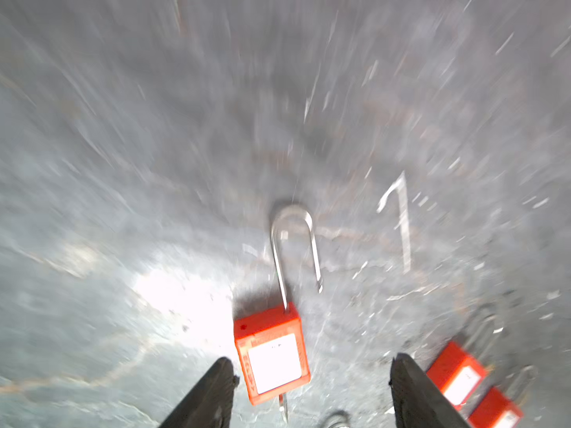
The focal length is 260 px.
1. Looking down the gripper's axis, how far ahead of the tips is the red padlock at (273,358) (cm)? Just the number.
5
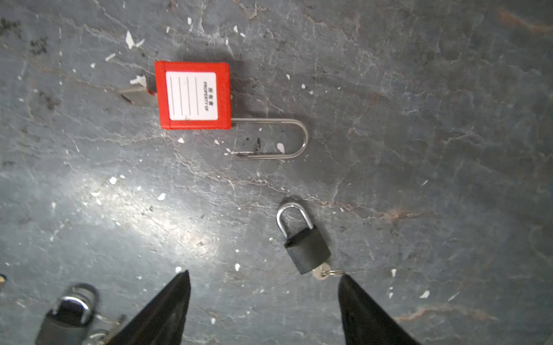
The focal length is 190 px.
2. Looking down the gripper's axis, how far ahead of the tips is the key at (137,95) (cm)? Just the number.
8
